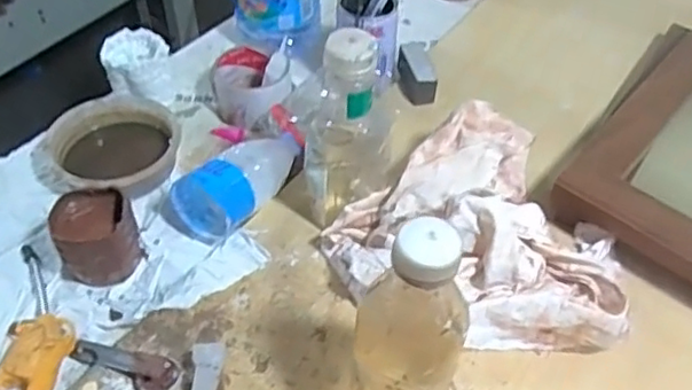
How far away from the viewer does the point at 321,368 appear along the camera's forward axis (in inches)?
22.65

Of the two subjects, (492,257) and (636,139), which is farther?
(636,139)

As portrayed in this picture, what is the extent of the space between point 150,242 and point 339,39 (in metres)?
0.276

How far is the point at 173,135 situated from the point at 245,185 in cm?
11.5

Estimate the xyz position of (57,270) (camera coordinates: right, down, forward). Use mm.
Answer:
(-254, 68, 645)

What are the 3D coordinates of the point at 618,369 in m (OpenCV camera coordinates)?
(0.225, 0.144, 0.566)

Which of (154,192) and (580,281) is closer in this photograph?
(580,281)

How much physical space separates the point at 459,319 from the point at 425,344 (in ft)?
0.101

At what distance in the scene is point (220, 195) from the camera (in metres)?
0.644

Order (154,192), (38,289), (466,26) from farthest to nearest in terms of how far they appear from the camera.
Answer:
1. (466,26)
2. (154,192)
3. (38,289)

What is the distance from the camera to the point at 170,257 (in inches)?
26.30

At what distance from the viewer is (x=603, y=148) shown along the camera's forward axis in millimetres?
674

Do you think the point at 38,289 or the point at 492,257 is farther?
the point at 38,289

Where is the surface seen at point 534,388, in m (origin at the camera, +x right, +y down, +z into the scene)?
(0.155, 0.157, 0.565)

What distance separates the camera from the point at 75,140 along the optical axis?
0.736m

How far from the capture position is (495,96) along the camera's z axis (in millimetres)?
801

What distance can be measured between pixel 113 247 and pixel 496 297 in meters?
0.327

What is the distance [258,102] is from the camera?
76.5 cm

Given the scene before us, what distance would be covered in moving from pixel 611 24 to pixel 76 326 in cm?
69.3

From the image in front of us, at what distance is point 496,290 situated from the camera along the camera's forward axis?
1.915 ft

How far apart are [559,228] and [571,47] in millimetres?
275

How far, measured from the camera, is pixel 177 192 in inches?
26.05

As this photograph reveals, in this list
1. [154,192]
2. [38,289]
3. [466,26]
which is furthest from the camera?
[466,26]
